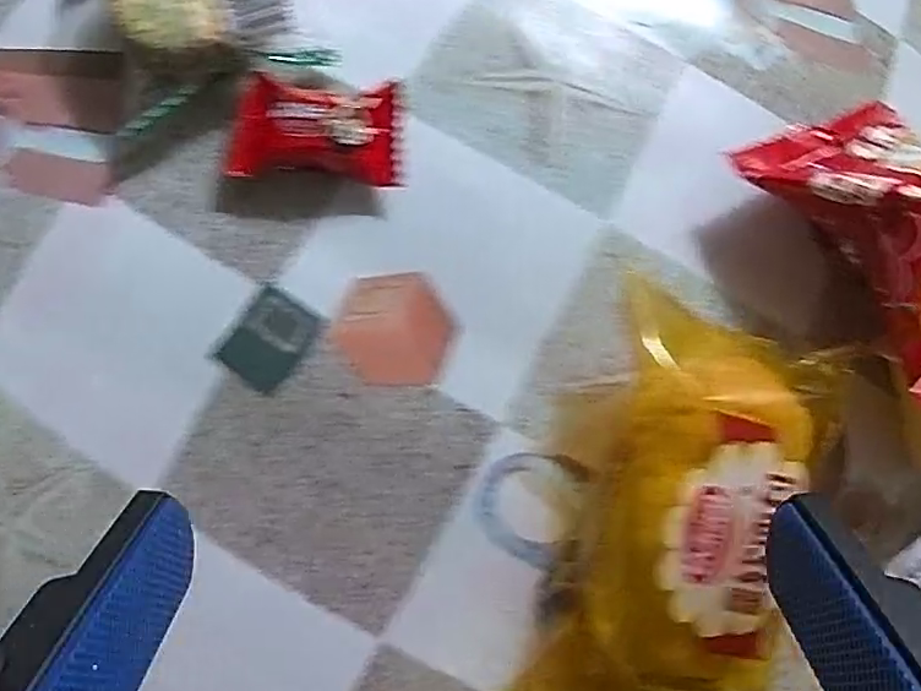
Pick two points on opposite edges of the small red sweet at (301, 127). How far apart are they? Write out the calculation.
Physical size: about 4.5 cm
Opposite edges: (232, 123), (402, 133)
Apparent size = sqrt((402 - 232)^2 + (133 - 123)^2) = 170 px
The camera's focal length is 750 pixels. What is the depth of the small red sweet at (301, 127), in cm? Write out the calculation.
Distance from the camera = focal length * physical size / apparent size = 750 * 4.5 / 170 = 19.9 cm
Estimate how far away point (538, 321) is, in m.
0.192
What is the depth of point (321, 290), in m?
0.189
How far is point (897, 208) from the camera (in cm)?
16.1
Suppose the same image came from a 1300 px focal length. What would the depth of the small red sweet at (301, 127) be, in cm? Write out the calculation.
Distance from the camera = focal length * physical size / apparent size = 1300 * 4.5 / 170 = 34.4 cm
